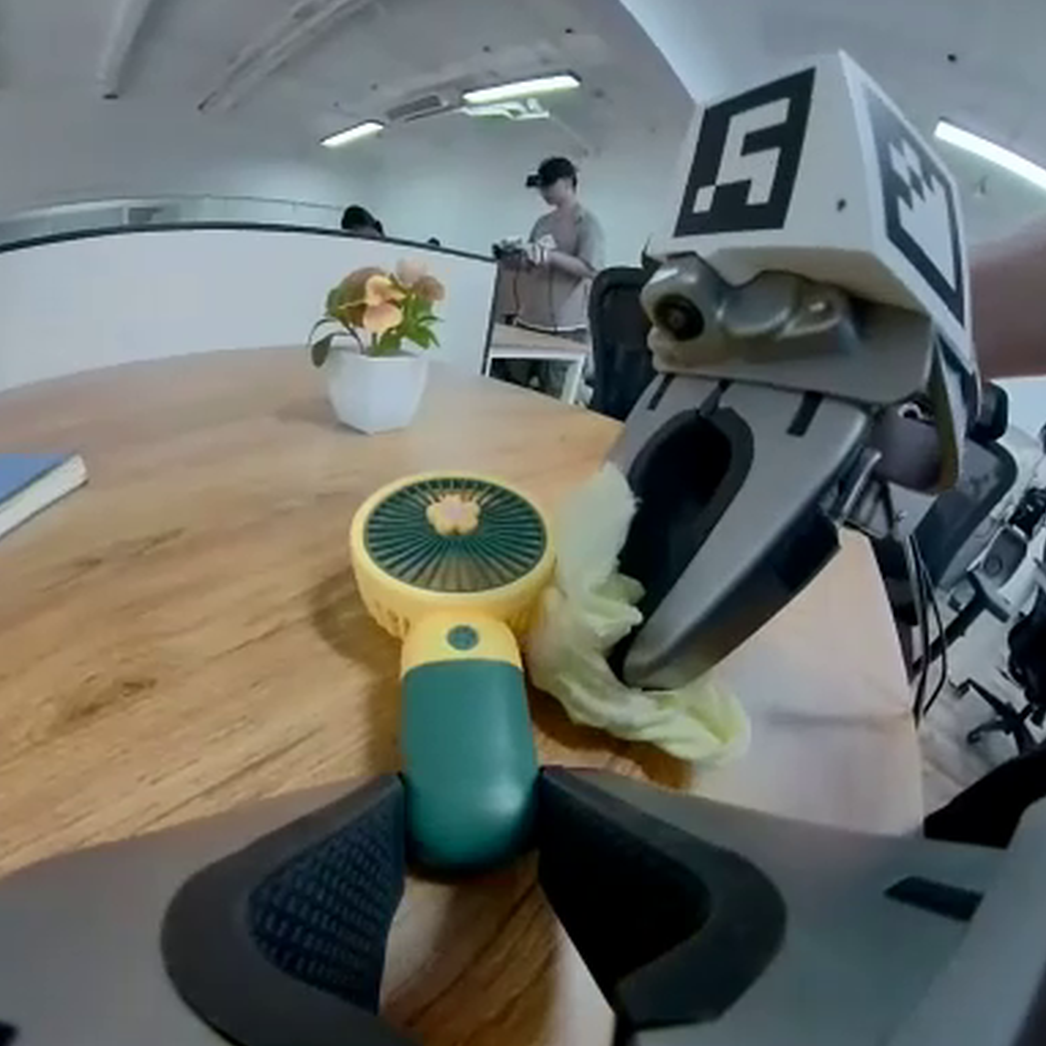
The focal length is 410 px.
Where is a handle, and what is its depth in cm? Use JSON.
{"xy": [471, 755], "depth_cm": 9.9}
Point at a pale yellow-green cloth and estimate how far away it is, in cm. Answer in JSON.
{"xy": [585, 615], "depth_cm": 12.2}
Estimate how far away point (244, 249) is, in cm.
58.0
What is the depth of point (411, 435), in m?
0.365
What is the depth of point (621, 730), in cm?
12.9
